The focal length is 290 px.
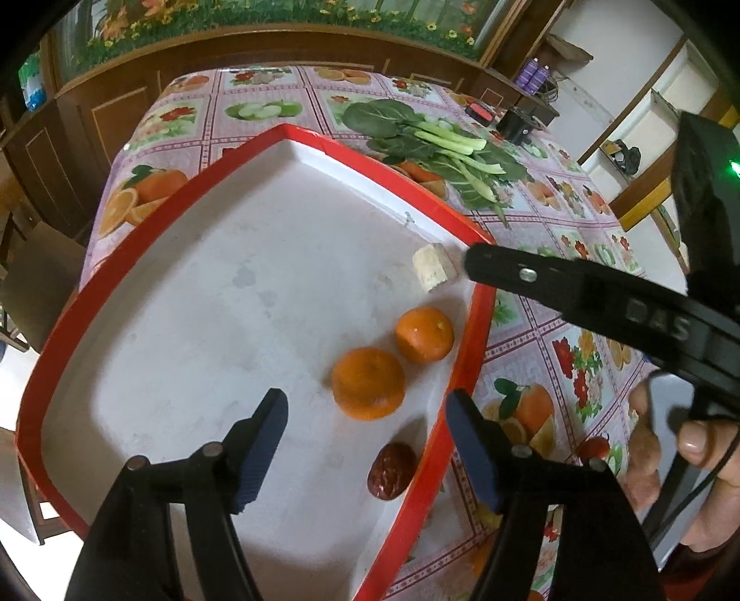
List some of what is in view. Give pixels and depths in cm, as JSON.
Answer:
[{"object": "small red fruit", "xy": [593, 448], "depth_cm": 16.7}, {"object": "red date", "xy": [391, 469], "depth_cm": 12.2}, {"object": "pale cut fruit chunk", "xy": [435, 267], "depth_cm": 17.3}]

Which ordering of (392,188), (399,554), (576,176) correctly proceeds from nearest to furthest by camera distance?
(399,554), (392,188), (576,176)

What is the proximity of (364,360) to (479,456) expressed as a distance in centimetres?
6.7

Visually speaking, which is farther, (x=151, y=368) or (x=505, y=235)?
(x=505, y=235)

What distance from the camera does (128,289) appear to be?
12.0 centimetres

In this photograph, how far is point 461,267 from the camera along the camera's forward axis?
209 millimetres

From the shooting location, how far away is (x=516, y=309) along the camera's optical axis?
218mm

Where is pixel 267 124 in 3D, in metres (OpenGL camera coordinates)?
(-0.100, 0.197, -0.227)

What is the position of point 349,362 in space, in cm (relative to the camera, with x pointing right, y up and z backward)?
(-0.8, -2.0, -12.9)

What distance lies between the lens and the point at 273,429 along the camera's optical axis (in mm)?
97

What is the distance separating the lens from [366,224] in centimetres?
20.0

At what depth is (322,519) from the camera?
0.12m

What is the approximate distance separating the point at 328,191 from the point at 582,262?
18.6 cm

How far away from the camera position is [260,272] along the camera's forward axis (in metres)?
0.16

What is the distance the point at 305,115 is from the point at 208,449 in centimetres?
31.6

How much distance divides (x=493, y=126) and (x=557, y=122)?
4.615ft

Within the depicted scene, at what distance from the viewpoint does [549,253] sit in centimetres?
26.8

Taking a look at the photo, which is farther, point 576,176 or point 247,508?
point 576,176
